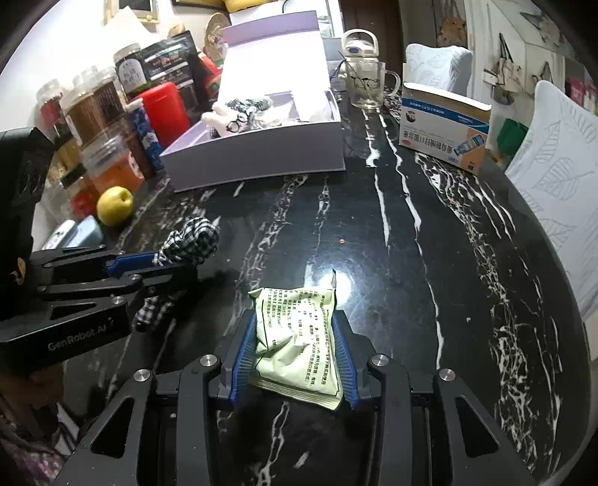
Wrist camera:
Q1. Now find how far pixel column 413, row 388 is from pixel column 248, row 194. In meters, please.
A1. Roughly 0.226 m in a straight line.

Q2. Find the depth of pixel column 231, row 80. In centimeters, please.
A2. Somewhere near 36.5 cm.

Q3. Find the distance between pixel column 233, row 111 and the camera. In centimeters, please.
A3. About 29.3 cm from the camera.

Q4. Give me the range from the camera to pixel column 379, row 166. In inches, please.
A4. I'd say 9.4 in.

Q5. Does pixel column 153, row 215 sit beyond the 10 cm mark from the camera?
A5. yes

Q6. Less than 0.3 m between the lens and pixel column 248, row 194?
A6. yes

